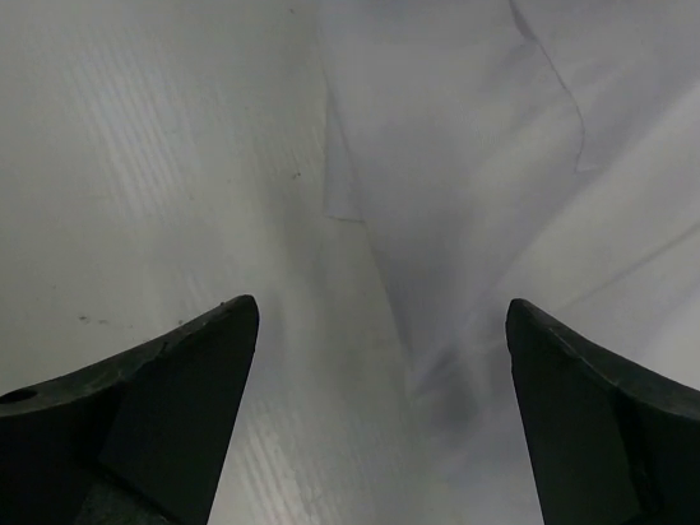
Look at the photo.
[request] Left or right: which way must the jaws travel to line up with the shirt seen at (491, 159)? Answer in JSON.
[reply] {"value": "right"}
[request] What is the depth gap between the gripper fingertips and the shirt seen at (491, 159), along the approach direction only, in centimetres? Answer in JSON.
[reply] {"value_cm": 6.1}
